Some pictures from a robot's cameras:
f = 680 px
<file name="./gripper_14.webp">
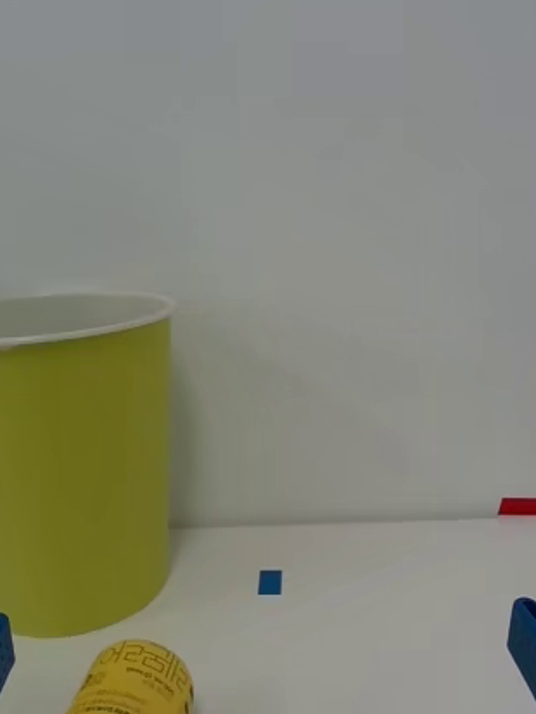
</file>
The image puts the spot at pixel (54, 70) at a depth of 21.4 in.
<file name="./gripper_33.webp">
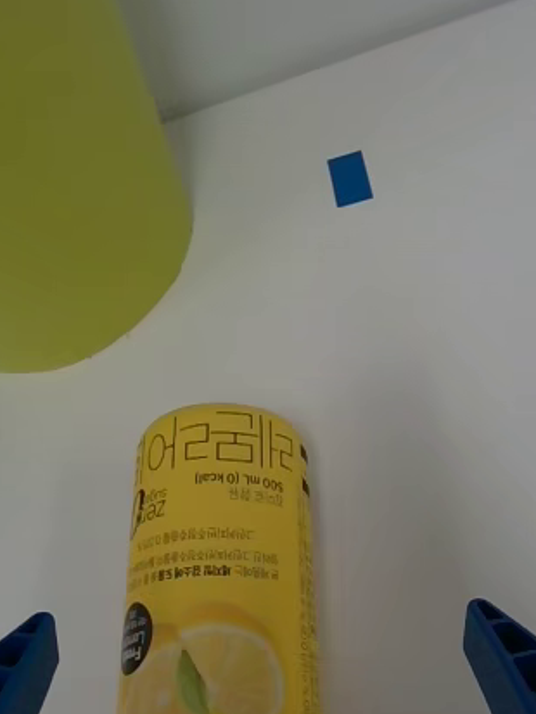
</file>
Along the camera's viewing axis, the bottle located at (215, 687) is 7.1 in out.
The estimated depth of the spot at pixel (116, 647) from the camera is 10.1 in.
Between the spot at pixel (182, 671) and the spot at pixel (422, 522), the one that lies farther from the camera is the spot at pixel (422, 522).
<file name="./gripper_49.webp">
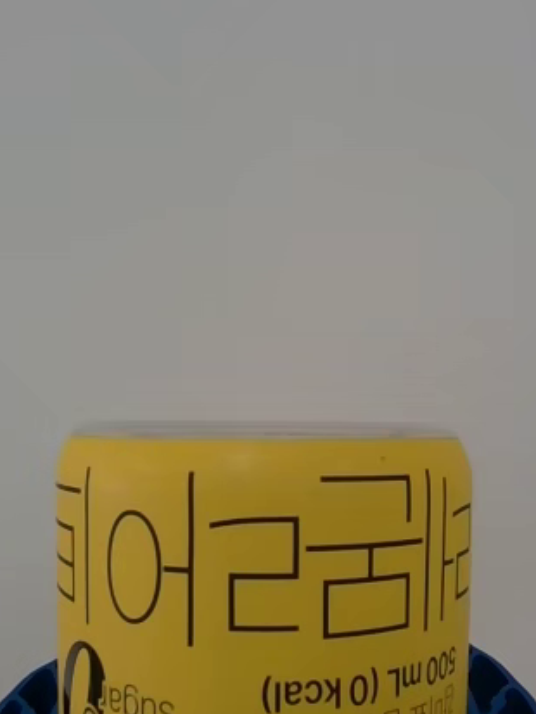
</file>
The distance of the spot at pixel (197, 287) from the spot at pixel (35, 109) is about 2.9 in.
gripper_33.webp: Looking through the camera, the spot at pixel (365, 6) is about 16.0 in away.
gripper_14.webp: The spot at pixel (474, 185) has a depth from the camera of 22.4 in.
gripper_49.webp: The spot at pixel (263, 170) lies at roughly 8.4 in from the camera.
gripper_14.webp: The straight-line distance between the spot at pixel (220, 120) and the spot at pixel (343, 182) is 4.3 in.
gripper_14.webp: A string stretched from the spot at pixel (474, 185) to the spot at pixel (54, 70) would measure 13.5 in.
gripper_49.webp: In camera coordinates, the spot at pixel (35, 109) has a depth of 8.5 in.
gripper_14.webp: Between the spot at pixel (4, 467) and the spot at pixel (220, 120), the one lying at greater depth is the spot at pixel (220, 120).
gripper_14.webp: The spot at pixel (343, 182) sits 22.3 in from the camera.
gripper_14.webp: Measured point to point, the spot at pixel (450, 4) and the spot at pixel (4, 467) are 18.2 in apart.
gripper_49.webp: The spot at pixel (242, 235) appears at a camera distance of 8.4 in.
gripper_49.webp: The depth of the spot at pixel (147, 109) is 8.5 in.
